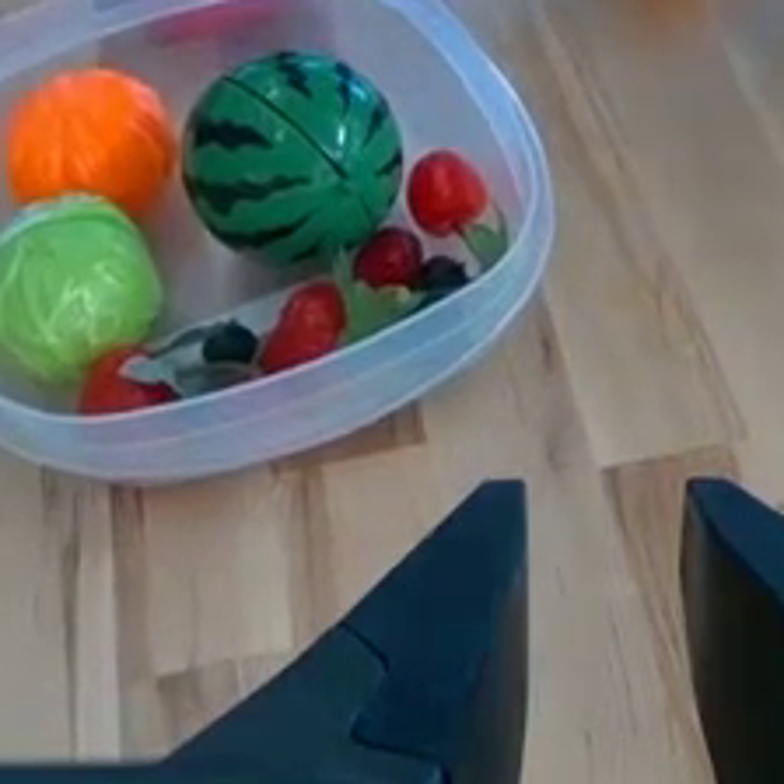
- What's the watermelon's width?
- about 2.3 inches
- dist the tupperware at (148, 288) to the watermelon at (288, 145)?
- about 2.2 inches
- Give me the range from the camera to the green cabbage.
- about 11.6 inches
